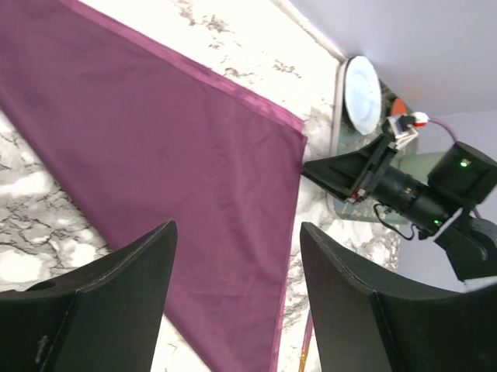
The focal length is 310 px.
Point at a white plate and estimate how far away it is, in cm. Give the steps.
Pixel: (363, 89)
Endpoints: (363, 56), (363, 134)
Apparent size = 134 - 56 = 78 px
Physical size ≈ 14.8 cm
Distance from the camera = focal length × physical size / apparent size = 310 × 14.8 / 78 = 58.8 cm
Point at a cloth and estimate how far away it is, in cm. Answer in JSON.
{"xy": [151, 139], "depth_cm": 30.6}
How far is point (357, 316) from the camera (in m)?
0.07
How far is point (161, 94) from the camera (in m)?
0.31
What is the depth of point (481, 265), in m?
0.37
